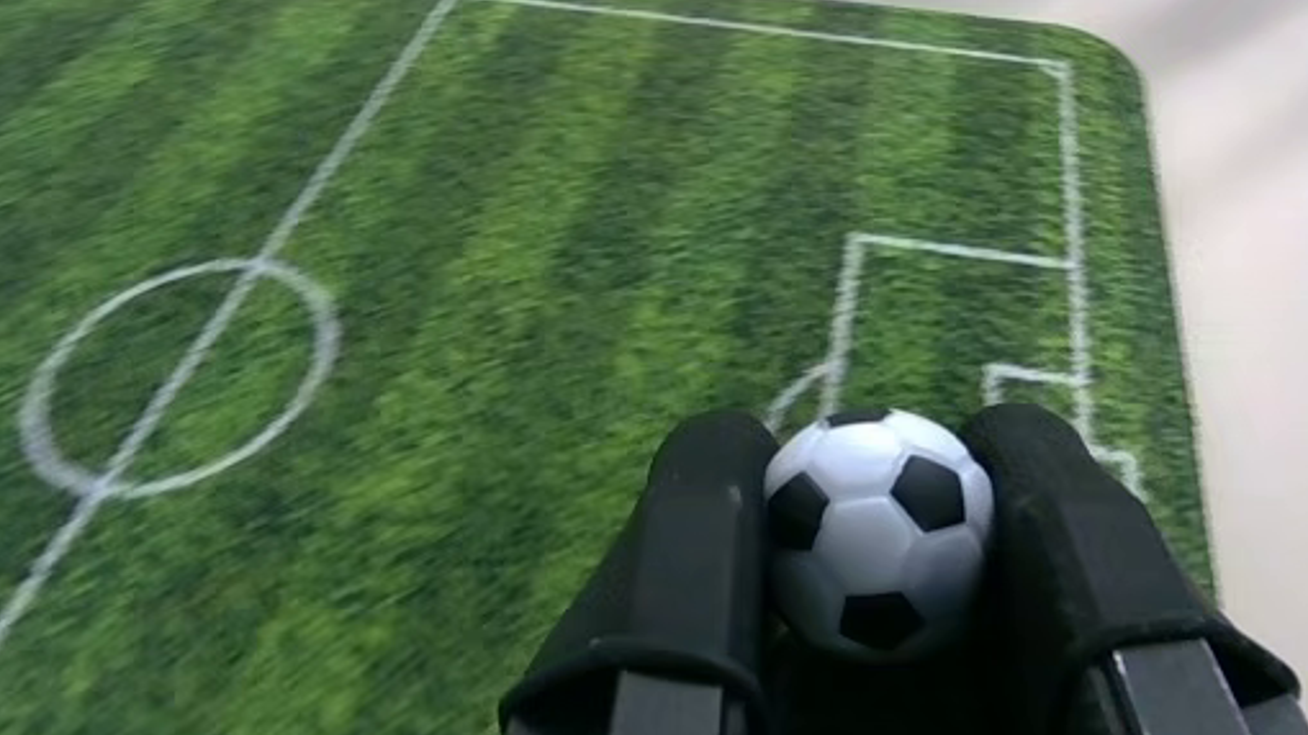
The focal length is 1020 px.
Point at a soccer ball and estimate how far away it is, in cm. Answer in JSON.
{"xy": [872, 525], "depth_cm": 7.9}
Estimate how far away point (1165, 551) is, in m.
0.07
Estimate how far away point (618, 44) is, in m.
0.18
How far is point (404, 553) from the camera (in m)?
0.11
